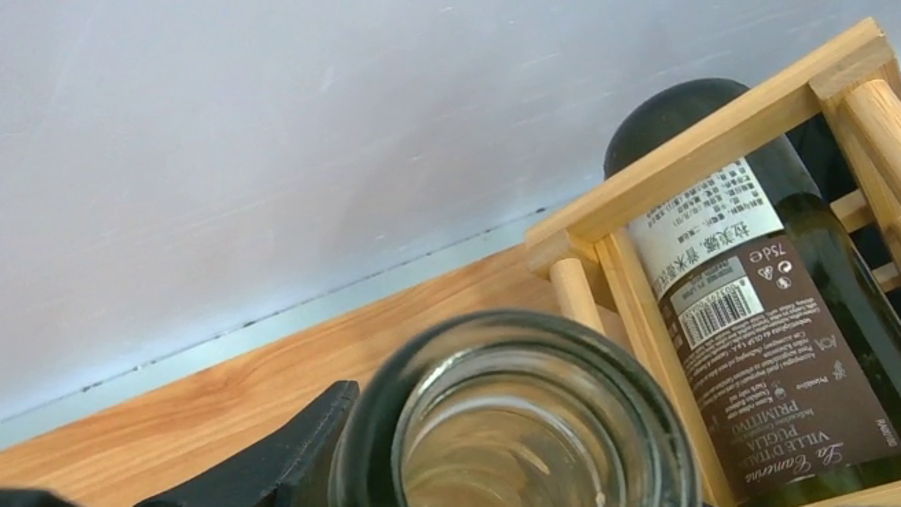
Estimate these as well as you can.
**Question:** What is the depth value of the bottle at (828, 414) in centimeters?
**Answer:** 17.8 centimetres

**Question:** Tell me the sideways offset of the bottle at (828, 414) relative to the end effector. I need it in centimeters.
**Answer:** right by 11.6 centimetres

